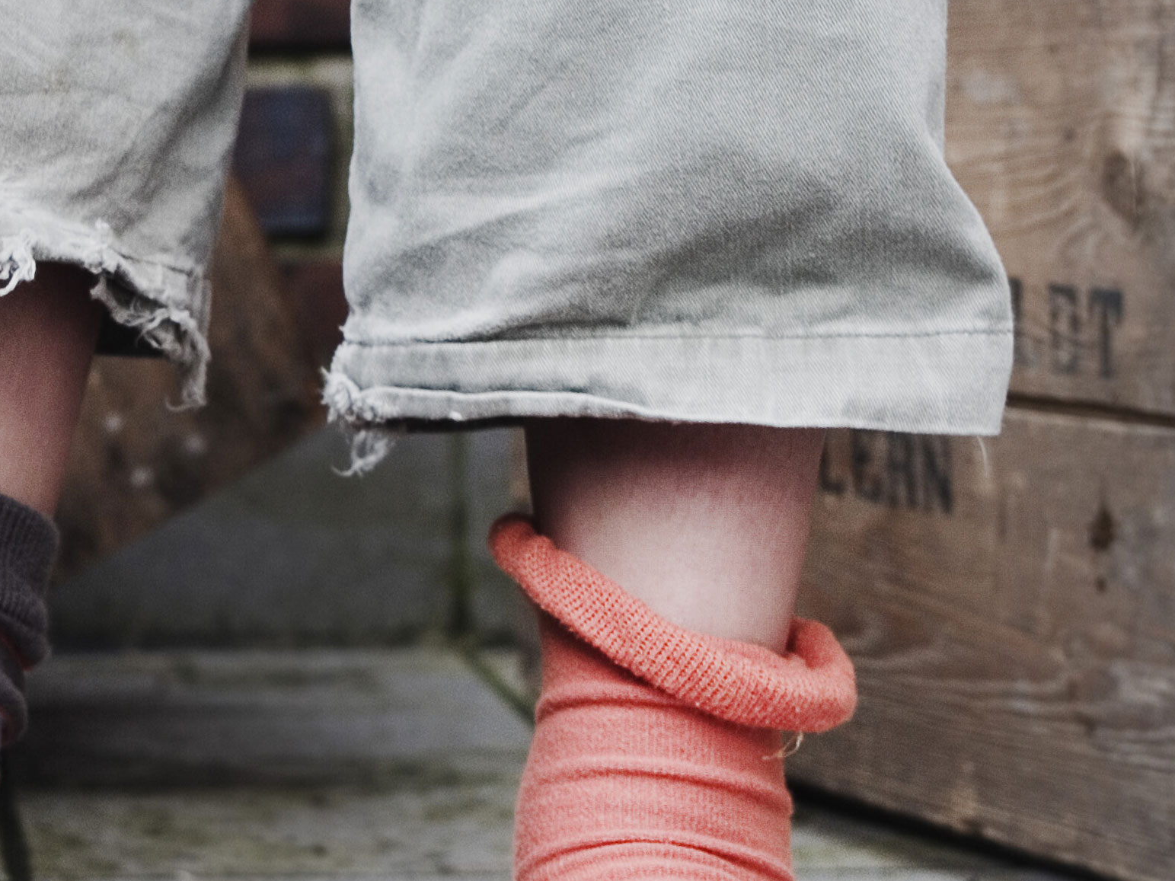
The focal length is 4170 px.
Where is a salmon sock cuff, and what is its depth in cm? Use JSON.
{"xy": [678, 650], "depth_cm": 98.9}
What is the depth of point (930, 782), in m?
1.417
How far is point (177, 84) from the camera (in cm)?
102.2
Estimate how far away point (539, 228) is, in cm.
95.4
